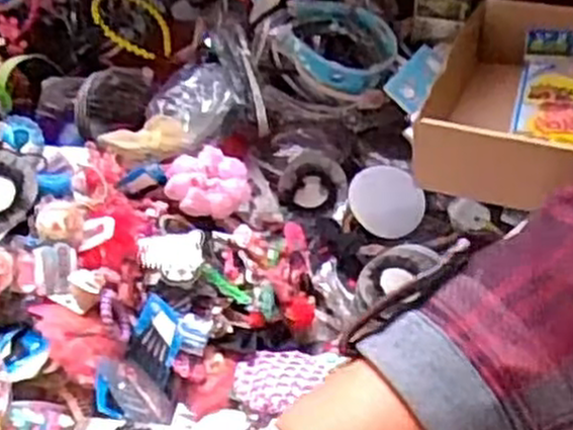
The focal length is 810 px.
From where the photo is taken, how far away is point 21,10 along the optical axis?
120.5 cm

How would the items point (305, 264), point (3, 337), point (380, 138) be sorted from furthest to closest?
point (380, 138) → point (305, 264) → point (3, 337)

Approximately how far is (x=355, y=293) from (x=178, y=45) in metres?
0.61

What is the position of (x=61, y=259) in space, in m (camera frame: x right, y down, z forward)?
(-0.247, 0.049, 0.891)

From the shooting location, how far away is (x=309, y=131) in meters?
1.18

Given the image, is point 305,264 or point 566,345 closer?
point 566,345

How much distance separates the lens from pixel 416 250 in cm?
92.0

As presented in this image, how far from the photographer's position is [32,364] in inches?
32.41

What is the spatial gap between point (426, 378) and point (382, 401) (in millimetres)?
18

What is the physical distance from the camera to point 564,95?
980mm

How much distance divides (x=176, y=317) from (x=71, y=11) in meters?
0.59

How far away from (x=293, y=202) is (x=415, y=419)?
2.691 ft

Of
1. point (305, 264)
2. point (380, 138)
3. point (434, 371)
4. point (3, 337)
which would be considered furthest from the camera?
point (380, 138)

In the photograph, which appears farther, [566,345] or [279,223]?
[279,223]

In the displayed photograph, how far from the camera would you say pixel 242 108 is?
111.1 centimetres

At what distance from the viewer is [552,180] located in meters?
0.79

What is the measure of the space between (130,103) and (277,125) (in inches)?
8.47

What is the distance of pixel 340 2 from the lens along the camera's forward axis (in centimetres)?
114.2

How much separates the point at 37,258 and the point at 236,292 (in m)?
0.22

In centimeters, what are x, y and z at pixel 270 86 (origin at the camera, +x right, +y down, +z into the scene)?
(-2.1, -17.0, 108.4)

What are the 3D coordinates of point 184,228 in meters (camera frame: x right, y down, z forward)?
(-0.124, 0.016, 0.989)

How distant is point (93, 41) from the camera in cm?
125.3

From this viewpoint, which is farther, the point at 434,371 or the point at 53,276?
the point at 53,276
